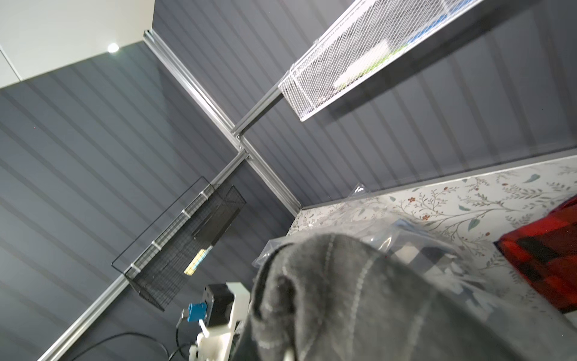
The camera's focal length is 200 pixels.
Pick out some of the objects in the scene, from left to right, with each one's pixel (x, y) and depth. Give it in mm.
- black wire basket: [159, 273]; 620 mm
- white mesh basket: [370, 35]; 385 mm

